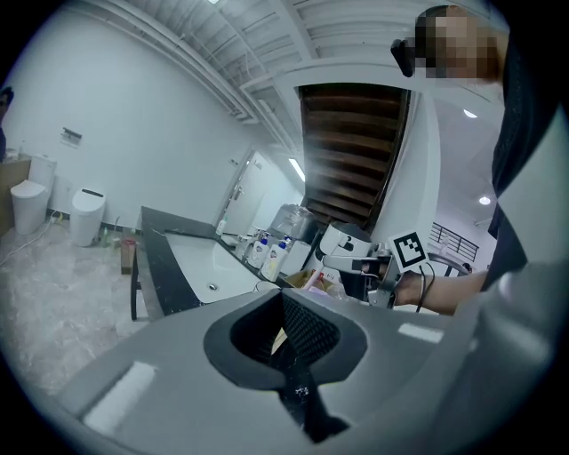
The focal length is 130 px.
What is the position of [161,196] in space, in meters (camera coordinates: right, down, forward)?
(-1.922, -0.460, 1.680)

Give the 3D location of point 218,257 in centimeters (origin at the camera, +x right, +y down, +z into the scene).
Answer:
(-35.5, 17.4, 69.0)

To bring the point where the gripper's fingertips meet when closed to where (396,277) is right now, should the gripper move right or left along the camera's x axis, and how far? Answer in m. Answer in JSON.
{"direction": "right", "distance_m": 0.182}

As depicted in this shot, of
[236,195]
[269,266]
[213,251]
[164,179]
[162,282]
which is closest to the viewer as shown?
[162,282]

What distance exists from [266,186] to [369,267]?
377.6 cm

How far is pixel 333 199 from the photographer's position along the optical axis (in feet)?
8.048

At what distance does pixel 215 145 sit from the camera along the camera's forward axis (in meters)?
2.117

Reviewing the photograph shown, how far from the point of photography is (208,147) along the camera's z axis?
6.661ft

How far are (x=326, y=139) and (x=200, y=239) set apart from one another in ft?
6.609

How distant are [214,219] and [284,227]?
177.6cm

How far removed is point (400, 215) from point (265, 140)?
3254 mm

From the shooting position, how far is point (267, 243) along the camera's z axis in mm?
623

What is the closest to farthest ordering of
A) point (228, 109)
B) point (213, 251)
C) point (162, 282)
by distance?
point (162, 282), point (213, 251), point (228, 109)

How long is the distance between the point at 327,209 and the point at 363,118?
5.644ft

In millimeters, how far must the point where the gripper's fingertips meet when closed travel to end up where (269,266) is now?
464

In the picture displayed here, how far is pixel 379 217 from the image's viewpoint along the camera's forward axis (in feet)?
6.832

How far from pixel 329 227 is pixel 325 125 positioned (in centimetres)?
146.0

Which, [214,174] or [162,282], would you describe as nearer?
[162,282]

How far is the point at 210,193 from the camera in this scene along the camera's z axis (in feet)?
8.023

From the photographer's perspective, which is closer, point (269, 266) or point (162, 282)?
point (162, 282)

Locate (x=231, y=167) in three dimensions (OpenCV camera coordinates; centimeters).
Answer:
(-108.6, -124.5, 263.2)

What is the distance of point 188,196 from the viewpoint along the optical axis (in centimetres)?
208.2

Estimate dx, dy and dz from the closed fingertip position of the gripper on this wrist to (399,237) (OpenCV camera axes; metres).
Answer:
(0.199, -0.032, 0.083)

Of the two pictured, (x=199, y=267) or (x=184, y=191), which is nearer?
(x=199, y=267)

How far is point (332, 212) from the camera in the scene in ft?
8.536

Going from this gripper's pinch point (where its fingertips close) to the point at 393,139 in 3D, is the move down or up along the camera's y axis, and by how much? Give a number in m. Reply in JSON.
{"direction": "up", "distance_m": 1.127}

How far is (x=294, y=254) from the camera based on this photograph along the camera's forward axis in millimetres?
1267
